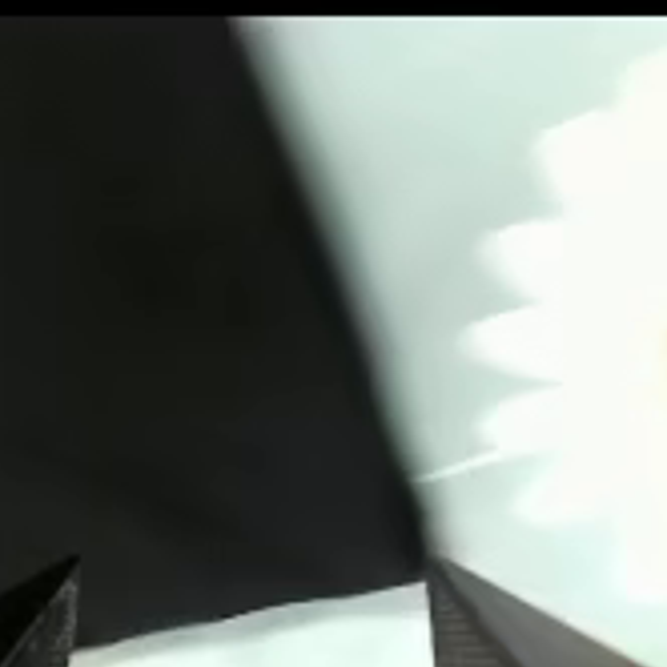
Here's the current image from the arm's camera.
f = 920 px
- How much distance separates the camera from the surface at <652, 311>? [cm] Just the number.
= 20.5
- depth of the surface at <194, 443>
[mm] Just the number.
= 275
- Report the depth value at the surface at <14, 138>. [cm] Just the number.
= 26.3
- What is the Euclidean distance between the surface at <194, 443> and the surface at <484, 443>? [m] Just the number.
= 0.090
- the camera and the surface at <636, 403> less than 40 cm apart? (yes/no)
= yes
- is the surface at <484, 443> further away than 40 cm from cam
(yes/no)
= no
